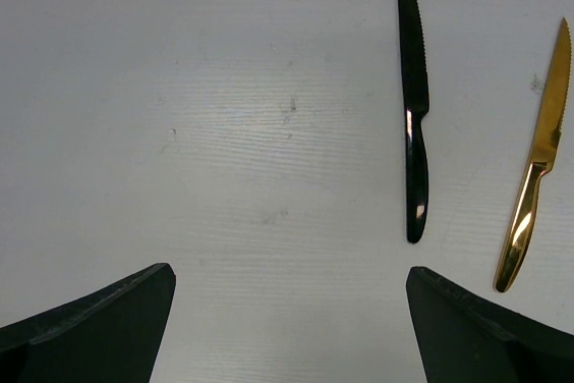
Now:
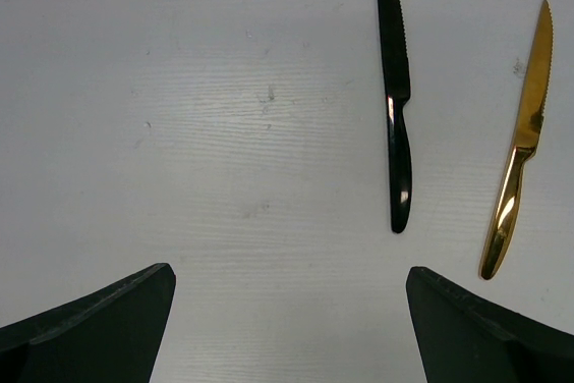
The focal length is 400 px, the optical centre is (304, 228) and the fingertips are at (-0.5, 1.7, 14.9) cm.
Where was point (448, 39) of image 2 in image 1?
[466, 55]
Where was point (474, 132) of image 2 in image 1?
[491, 146]
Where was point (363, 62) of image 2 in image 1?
[383, 76]
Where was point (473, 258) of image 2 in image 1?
[488, 270]
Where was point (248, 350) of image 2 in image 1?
[263, 355]
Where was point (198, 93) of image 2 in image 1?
[223, 102]
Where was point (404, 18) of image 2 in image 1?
[424, 35]
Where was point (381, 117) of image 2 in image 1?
[400, 129]
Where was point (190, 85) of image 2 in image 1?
[215, 94]
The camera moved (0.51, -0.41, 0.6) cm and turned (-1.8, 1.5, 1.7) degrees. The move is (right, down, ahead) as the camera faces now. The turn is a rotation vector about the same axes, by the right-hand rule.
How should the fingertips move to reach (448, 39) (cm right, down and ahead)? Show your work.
Same point in image 1: (466, 55)
Lens distortion: small
Corrected for the turn = (466, 55) rotated by (1.8, -1.5, -1.7) degrees = (451, 37)
Shift in x = 451 - 448 = 3 px, too small to triangulate
Depth ≈ 30.0 cm
Right of the camera ≈ 11.0 cm
Down from the camera ≈ -14.4 cm
From the fingertips = (right, down, depth) - fingertips = (11.0, -14.4, 30.0) - (-0.5, 1.7, 14.9) = (11.5, -16.1, 15.1) cm
Between the fingers? no
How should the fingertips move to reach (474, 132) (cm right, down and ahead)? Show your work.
Same point in image 1: (491, 146)
Lens distortion: small
Corrected for the turn = (491, 146) rotated by (1.8, -1.5, -1.7) degrees = (477, 129)
Shift in x = 477 - 474 = 3 px, too small to triangulate
Depth ≈ 30.3 cm
Right of the camera ≈ 13.1 cm
Down from the camera ≈ -7.3 cm
From the fingertips = (right, down, depth) - fingertips = (13.1, -7.3, 30.3) - (-0.5, 1.7, 14.9) = (13.6, -9.0, 15.4) cm
Between the fingers? no
